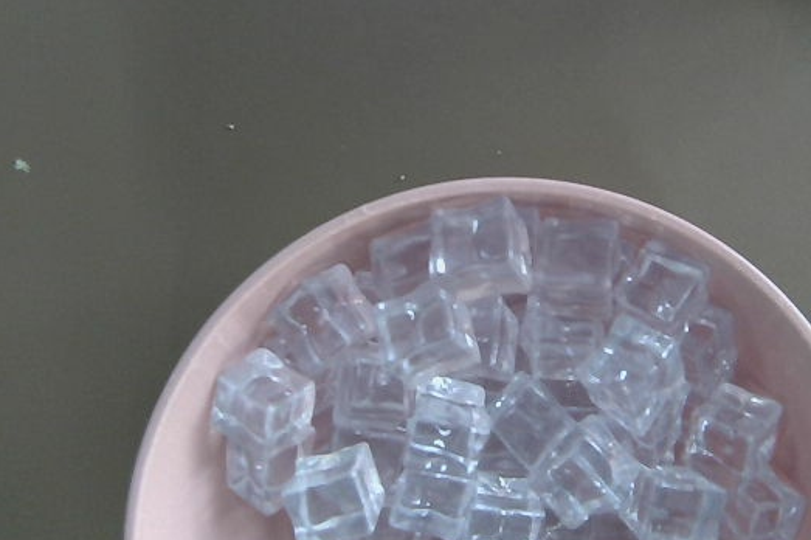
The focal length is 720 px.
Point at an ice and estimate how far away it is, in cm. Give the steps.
Position in the image: (332, 500)
Edges: (285, 509), (380, 484)
Span in the image = sqrt((380 - 285)**2 + (509 - 484)**2) = 98 px
Real span ~ 2.9 cm
Distance from the camera = focal length * real span / span in the image = 720 * 2.9 / 98 = 21.3 cm
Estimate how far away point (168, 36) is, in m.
0.284
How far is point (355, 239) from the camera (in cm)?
21.2
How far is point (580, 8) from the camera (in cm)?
28.4
